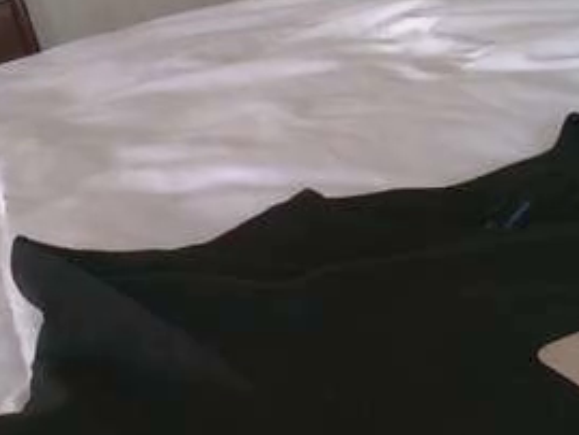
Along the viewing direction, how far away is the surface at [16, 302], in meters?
0.394 m.

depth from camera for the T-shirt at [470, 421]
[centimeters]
24.4 cm.

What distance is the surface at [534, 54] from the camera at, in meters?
0.655 m.

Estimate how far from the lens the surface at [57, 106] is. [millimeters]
905 mm.

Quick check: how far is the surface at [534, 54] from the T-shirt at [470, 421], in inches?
18.3 in.

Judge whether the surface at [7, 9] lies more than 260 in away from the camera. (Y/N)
N.

